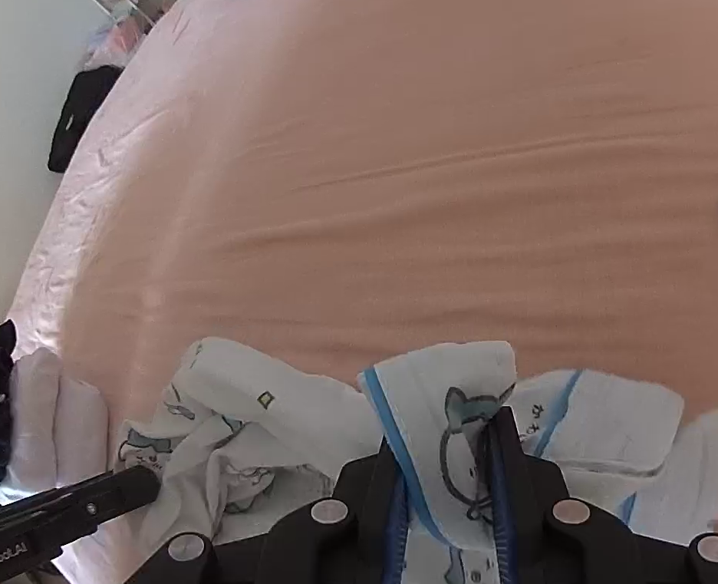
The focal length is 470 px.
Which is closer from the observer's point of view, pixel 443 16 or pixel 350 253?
pixel 350 253

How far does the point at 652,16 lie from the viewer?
0.239 m

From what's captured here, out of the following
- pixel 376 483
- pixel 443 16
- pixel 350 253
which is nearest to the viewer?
pixel 376 483

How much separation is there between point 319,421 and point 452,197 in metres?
0.175

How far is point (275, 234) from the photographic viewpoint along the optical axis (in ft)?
1.151

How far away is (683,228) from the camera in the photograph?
18.2cm

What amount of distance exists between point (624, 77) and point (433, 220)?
15.0cm

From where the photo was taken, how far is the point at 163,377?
36.7 cm

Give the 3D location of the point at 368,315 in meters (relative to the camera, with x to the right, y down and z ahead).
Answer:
(0.005, 0.014, 0.269)

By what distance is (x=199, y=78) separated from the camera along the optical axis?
2.094 feet

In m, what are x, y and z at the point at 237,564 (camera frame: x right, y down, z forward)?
(-0.024, 0.048, 0.073)

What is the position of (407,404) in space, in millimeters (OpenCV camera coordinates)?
(11, 26, 106)

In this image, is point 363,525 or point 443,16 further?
point 443,16

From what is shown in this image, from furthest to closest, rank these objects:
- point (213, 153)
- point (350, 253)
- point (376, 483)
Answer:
point (213, 153) → point (350, 253) → point (376, 483)

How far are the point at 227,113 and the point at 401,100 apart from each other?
261 millimetres

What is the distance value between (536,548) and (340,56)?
450mm

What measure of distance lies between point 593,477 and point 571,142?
19.7cm

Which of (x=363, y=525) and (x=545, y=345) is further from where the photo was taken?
(x=545, y=345)

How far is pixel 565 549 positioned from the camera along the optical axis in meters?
0.066

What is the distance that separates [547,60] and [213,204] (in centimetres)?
31.4

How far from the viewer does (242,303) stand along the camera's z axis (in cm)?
34.1

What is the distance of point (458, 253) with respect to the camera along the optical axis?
0.251 m

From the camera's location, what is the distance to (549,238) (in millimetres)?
222
